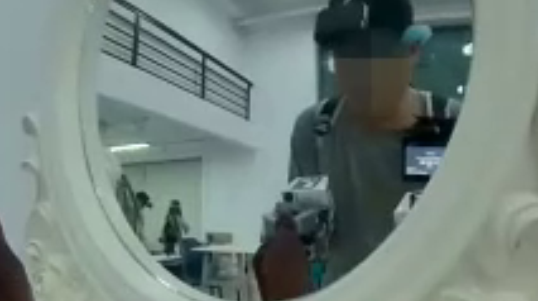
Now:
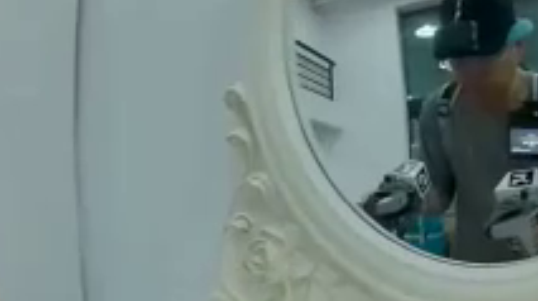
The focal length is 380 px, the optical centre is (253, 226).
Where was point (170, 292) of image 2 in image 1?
out of view
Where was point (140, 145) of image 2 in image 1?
out of view
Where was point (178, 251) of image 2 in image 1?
out of view
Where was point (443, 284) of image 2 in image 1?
out of view
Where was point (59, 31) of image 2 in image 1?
out of view
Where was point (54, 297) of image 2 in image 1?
out of view
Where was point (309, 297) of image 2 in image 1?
out of view
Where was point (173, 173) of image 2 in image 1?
out of view
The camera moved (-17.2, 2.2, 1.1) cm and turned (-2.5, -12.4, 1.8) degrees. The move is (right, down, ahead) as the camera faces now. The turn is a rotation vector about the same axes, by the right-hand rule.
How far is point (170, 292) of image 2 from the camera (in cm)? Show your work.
Match in image 1: out of view, so can't triangulate
Depth by eye ≈ 69.4 cm
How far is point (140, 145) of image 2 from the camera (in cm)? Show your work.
Match in image 1: out of view, so can't triangulate
Depth by eye ≈ 72.4 cm
